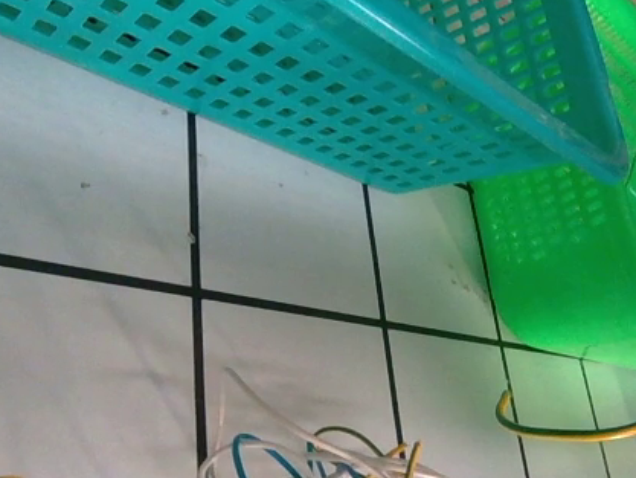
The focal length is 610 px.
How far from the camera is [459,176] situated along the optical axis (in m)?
0.283

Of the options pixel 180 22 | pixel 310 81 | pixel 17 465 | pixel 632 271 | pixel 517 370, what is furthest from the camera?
pixel 517 370

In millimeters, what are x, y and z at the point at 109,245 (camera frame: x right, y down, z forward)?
(-69, 2, 199)

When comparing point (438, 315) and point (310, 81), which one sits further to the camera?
point (438, 315)

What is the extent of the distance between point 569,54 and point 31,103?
0.774 ft

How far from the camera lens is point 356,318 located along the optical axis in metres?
0.268

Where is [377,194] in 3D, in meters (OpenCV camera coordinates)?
(0.031, -0.022, 0.313)

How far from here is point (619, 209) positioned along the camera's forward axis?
0.265 meters

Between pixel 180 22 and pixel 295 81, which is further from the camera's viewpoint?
pixel 295 81

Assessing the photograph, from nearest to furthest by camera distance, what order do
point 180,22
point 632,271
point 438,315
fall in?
point 180,22 → point 632,271 → point 438,315

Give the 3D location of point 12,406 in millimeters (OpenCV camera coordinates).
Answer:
(-83, 46, 161)

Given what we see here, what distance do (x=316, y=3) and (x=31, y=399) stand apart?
135mm

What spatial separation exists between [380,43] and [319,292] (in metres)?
0.110

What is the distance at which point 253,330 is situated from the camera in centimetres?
22.6

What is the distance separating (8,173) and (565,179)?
9.91 inches

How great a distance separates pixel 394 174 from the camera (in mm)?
286

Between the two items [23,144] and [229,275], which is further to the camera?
[229,275]

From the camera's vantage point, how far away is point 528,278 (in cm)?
32.4

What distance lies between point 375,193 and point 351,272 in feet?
0.179

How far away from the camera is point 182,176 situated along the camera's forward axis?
0.231 m

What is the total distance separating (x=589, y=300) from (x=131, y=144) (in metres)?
0.222

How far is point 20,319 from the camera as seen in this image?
171 millimetres

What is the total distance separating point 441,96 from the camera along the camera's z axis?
214mm
